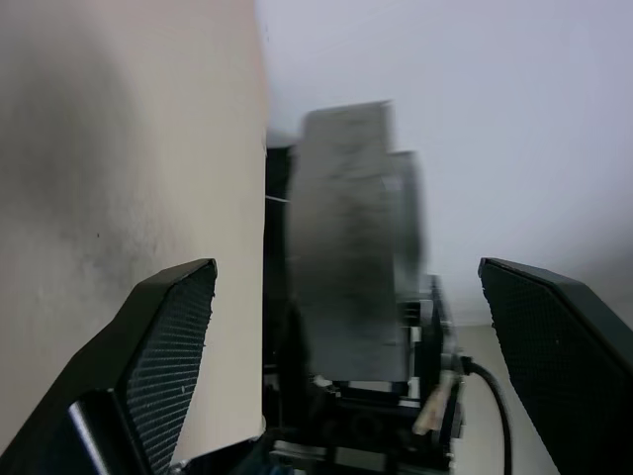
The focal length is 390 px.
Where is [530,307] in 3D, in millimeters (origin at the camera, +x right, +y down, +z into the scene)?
(44, 14, 79)

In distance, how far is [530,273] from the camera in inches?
3.17

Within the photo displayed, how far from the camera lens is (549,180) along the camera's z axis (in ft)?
2.819

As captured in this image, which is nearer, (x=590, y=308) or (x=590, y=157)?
(x=590, y=308)

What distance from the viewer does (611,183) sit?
2.831 ft

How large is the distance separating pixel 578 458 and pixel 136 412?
0.074 metres

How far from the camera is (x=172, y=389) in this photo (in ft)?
0.239

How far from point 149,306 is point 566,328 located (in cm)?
7.4

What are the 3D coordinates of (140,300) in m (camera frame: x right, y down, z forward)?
(-0.033, 0.011, 0.072)

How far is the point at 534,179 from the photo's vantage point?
0.856 metres

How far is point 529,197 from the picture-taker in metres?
0.878

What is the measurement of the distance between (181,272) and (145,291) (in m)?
0.012

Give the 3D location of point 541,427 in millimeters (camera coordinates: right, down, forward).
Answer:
(45, 38, 77)

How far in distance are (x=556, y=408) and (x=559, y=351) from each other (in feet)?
0.036

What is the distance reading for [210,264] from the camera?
0.100 meters

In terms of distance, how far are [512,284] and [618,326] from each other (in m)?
0.024

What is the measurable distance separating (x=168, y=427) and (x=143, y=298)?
0.96 inches

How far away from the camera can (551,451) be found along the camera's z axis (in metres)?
0.074

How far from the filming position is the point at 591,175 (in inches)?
33.58
